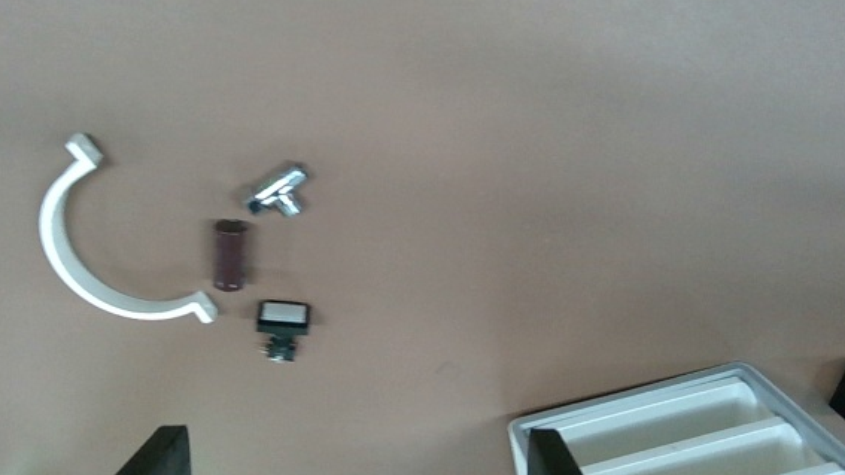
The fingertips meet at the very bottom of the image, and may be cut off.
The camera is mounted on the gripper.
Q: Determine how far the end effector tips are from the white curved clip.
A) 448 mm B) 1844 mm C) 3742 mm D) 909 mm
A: A) 448 mm
